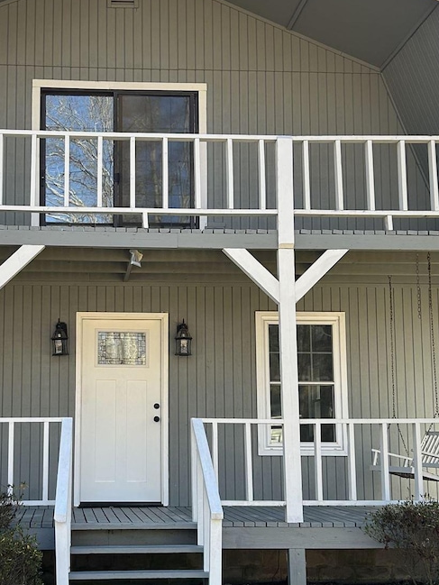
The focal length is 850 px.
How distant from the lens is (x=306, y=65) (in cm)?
1034

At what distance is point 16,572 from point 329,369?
199 inches

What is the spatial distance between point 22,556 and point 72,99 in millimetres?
5654

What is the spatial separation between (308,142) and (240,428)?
3.32m

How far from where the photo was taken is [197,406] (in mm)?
9588

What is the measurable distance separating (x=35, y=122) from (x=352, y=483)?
17.2 feet

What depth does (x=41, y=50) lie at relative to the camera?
32.2 feet

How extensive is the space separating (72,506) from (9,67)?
5034mm

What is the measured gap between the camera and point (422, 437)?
10.1 meters

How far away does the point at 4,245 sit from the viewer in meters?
7.77

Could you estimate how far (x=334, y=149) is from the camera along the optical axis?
31.3 feet

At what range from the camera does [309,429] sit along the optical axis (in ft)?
32.5

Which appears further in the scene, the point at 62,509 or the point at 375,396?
the point at 375,396

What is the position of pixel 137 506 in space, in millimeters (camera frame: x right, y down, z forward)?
(-901, 2350, 9239)

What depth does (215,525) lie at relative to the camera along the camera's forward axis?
264 inches

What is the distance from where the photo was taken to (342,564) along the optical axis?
934 centimetres

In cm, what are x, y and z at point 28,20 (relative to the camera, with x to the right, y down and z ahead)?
(-223, -317, 983)

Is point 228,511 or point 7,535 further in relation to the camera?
point 228,511

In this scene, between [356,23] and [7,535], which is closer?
[7,535]

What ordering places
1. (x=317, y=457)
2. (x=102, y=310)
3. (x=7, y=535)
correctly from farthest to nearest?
1. (x=102, y=310)
2. (x=317, y=457)
3. (x=7, y=535)

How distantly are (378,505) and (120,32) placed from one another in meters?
6.01

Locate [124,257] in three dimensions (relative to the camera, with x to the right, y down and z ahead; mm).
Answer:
(-946, -349, 8439)

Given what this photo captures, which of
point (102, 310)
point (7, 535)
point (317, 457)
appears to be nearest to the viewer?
point (7, 535)
